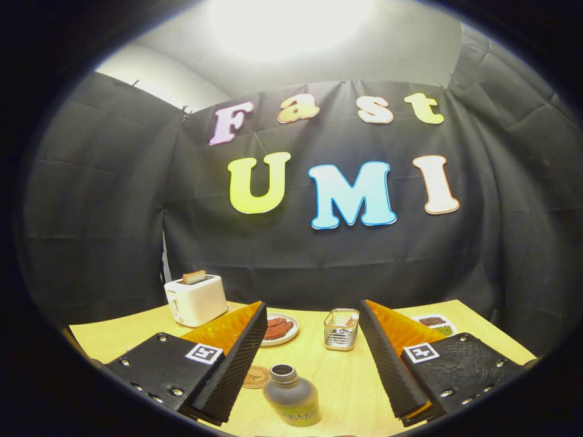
[request] Would you say the cup at [340, 330] is behind point [221, 132], depth-wise, from the camera's view? (yes/no)
[reply] No.
[request] Is point [402, 252] in excess of 17 inches from the lens? (yes/no)
[reply] Yes.
[request] Checking: how far is point [370, 255] from my camera right now?
[reply] 27.3 inches.
[request] Depth check: which is nearer the camera, point [230, 165] or point [333, 165]?
[reply] Point [333, 165].
